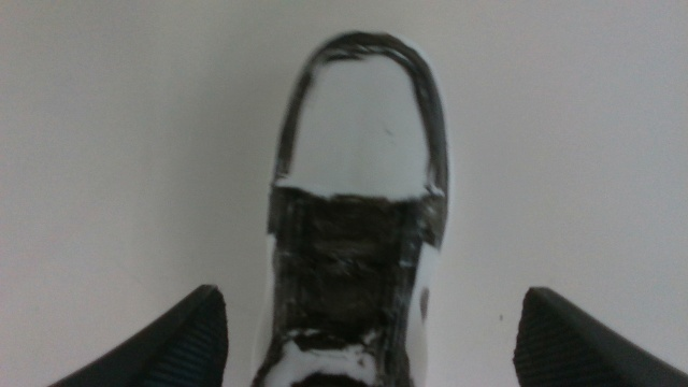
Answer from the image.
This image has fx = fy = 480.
Input: Along the approach axis, how far is the shoe located at [360, 184] ahead of the jaws, in mm? A rough figure will do.
Output: 15 millimeters
Input: In the end effector's frame, what is the left/right and up/down move toward the shoe located at [360, 184], in mm? A rough figure will do.
Output: 2 millimeters to the left / 32 millimeters up
